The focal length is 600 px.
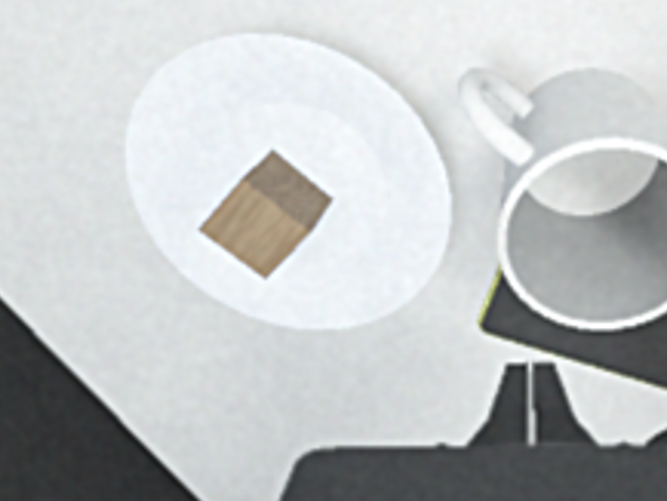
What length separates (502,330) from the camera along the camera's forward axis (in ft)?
1.19

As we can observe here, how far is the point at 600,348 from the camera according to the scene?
1.140ft

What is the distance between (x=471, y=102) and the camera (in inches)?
8.81

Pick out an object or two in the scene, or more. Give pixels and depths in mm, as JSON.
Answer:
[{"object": "phone", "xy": [625, 351], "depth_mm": 343}, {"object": "plate", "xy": [318, 136], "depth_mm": 336}, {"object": "mug", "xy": [597, 204], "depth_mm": 305}, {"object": "cube", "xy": [265, 213], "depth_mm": 320}]

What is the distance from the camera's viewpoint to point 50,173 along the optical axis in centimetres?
40.5
